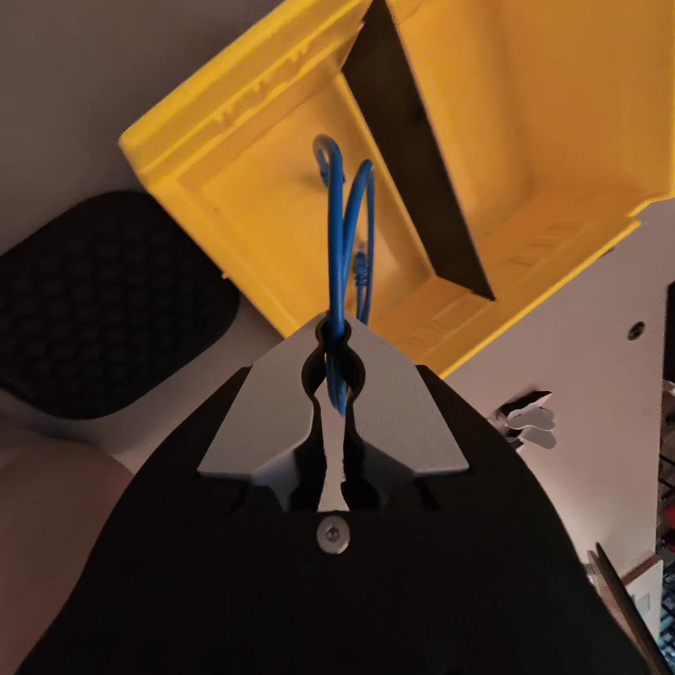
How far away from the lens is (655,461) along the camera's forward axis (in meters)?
0.72

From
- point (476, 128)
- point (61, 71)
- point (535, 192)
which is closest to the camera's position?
point (61, 71)

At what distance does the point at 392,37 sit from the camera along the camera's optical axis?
5.70 inches

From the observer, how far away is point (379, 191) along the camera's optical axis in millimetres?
244

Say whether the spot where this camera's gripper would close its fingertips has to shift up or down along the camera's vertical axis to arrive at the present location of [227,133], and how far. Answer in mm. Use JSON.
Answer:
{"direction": "up", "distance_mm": 104}

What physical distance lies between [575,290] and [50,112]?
1.799 ft

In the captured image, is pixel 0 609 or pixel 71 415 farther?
pixel 71 415

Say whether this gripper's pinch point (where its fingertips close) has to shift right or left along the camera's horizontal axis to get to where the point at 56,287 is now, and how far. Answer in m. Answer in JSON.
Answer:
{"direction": "left", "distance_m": 0.188}

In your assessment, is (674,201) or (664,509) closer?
(674,201)

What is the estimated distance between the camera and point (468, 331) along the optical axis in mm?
224

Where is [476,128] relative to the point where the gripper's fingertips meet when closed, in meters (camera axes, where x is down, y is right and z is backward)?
(-0.171, 0.124, -0.094)

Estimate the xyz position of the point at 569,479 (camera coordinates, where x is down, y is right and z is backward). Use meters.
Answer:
(0.311, 0.508, -0.621)

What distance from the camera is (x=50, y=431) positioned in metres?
0.24

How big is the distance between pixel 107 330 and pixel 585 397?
2.300 ft

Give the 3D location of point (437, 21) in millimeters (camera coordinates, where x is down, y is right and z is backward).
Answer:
(-234, 74, -210)

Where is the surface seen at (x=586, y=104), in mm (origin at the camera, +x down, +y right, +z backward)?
(-175, 187, -213)

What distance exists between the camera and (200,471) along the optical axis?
0.214 feet

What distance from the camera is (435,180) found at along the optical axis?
0.629 feet

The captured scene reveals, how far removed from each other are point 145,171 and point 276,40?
8.2 cm

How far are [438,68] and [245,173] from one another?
6.76 inches

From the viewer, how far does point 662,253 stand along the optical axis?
0.39 metres

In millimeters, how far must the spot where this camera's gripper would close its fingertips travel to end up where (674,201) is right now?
493

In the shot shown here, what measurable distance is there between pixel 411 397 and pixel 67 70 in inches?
10.57

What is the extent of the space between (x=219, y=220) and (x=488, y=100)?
0.25 meters

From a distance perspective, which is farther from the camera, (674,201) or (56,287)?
(674,201)

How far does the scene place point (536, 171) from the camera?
27.4 cm

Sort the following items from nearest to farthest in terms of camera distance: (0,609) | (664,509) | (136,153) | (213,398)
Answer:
(213,398), (136,153), (0,609), (664,509)
